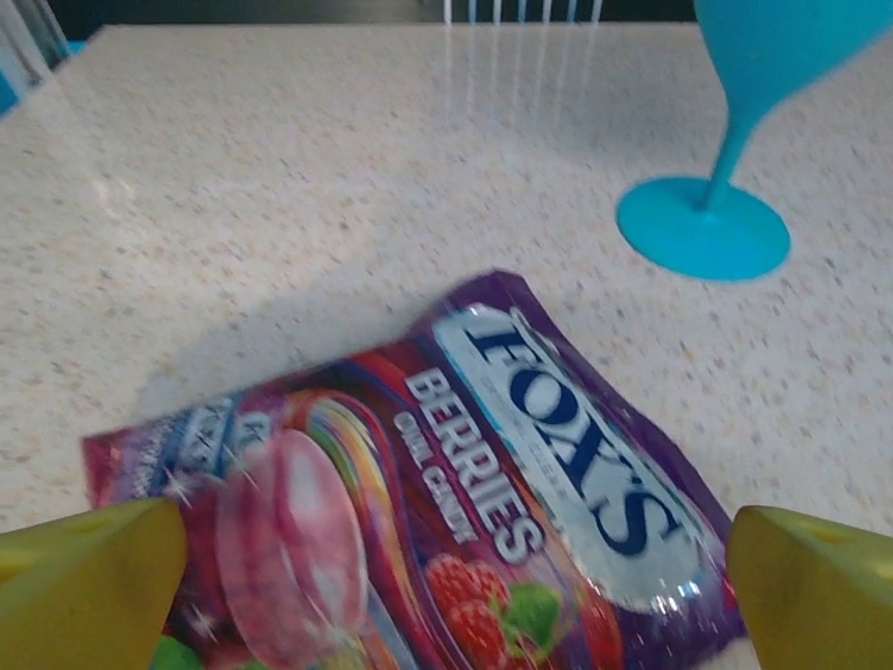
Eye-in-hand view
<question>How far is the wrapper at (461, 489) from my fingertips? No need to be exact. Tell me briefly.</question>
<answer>4 cm, roughly.</answer>
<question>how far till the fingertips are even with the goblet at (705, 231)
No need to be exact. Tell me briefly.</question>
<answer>17 cm in the pointing direction.</answer>
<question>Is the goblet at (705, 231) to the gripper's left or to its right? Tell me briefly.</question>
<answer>Looks like right.</answer>
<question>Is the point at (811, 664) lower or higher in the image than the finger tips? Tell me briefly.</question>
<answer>In the image, the point at (811, 664) appears lower than the finger tips.</answer>
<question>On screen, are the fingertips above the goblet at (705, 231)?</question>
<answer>No.</answer>
